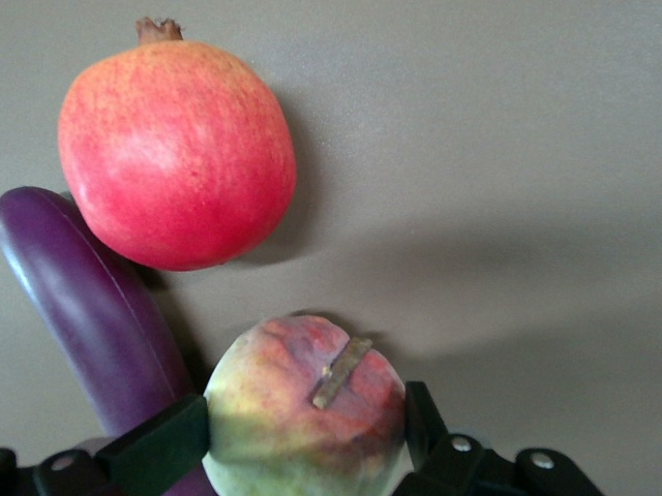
Q: Is the fruit at <176, 142> more than 10 centimeters wide? Answer yes or no.
A: No
Q: Image-space vertical direction needed to move the fruit at <176, 142> onto the purple eggplant at <90, 297>: up or down?
A: Down
Q: In which horizontal direction must the purple eggplant at <90, 297> be translated to be centred in the frame?
A: Right
